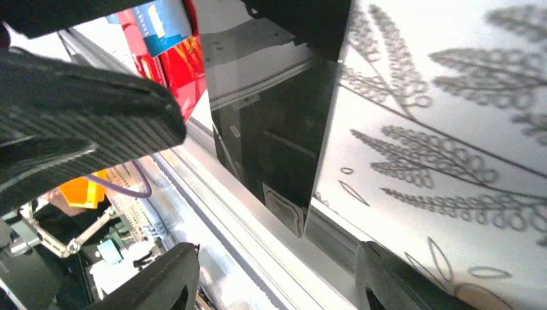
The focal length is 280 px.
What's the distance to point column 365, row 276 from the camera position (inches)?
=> Close to 2.9 inches.
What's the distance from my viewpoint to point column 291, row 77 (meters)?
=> It's about 0.067 meters away.
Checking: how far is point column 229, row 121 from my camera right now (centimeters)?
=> It's about 10.5 centimeters away.
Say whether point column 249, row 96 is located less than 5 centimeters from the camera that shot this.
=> no
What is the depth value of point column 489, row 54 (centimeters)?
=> Looks like 3.5 centimeters.
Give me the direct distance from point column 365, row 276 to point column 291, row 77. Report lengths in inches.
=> 2.1 inches
